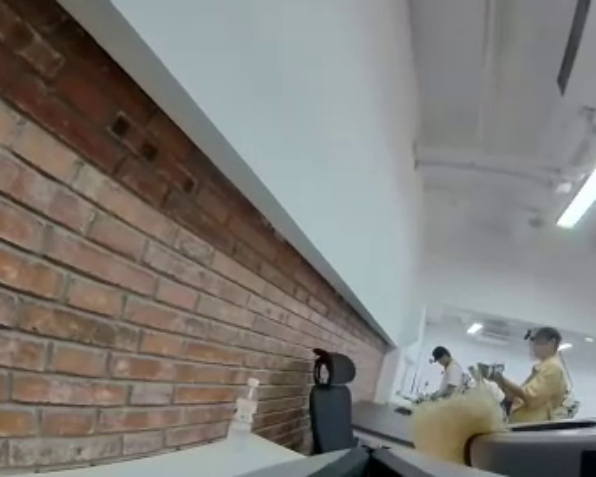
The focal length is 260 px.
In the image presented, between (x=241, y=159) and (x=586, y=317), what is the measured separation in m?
3.994

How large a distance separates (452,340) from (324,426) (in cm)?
369.4

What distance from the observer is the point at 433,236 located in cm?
333.4

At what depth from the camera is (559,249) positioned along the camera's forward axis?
97.08 inches

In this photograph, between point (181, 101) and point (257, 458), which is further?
point (257, 458)

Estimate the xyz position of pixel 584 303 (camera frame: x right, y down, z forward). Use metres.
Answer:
(3.506, 0.548, 2.071)

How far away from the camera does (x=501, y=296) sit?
2642 millimetres

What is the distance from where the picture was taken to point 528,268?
2.595 meters

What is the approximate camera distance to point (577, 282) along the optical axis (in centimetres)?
220.8

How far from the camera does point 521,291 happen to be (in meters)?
2.545

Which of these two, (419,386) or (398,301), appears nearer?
(398,301)

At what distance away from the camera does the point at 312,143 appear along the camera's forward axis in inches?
30.98

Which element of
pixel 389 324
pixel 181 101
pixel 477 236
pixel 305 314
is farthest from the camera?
pixel 477 236

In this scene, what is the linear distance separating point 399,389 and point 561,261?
2.835 meters

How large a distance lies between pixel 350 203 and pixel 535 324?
3.124m

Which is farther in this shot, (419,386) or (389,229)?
(419,386)

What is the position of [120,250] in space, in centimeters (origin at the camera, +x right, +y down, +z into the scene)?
(-34.1, 0.7, 49.9)

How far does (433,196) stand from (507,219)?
0.931 meters

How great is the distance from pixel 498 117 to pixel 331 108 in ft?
5.998

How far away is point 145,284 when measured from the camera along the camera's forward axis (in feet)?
1.776

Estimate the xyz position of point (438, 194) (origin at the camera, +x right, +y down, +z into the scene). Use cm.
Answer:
(154.0, -56.8, 281.3)

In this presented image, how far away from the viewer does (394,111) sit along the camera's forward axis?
146.8 cm

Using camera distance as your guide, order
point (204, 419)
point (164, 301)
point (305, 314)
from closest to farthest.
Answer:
point (164, 301)
point (204, 419)
point (305, 314)
